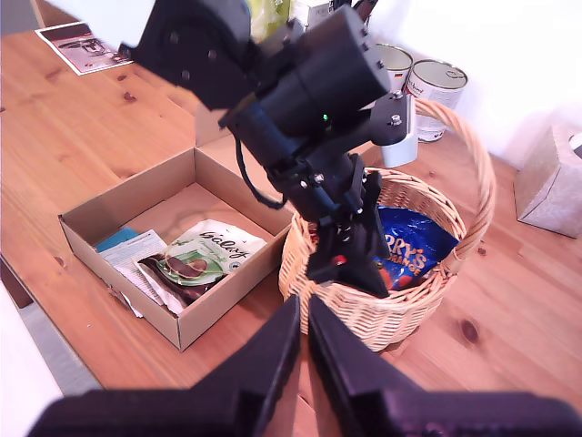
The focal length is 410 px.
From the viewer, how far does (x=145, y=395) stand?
0.057 meters

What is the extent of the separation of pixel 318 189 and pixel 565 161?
457 millimetres

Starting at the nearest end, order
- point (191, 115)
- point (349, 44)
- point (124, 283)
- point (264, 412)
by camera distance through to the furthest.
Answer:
point (264, 412) < point (349, 44) < point (124, 283) < point (191, 115)

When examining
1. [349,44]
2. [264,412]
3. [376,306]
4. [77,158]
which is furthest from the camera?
[77,158]

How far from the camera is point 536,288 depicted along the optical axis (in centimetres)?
57.5

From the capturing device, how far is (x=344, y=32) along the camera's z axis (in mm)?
230

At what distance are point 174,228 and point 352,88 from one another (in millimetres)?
379

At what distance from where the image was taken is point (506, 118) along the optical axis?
29.11 inches

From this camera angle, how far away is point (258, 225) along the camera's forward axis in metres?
0.579

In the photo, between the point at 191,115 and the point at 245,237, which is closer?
the point at 245,237

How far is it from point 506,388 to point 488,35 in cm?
55.1

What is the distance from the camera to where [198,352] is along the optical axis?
44.3 centimetres

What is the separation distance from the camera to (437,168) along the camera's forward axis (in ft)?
2.415

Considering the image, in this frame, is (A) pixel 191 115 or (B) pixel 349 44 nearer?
(B) pixel 349 44

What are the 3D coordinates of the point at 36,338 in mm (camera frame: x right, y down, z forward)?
(-274, 123, 434)

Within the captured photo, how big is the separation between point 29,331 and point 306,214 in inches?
13.22

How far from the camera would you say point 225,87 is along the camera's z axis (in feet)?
0.849

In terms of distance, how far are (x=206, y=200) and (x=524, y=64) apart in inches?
21.91

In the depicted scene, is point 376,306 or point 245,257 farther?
point 245,257

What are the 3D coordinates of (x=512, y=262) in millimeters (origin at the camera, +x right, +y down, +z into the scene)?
(313, 61, 602)

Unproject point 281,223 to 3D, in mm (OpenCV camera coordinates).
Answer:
(-21, 3, 541)

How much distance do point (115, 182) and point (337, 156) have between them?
0.424 metres

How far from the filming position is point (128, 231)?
0.540m
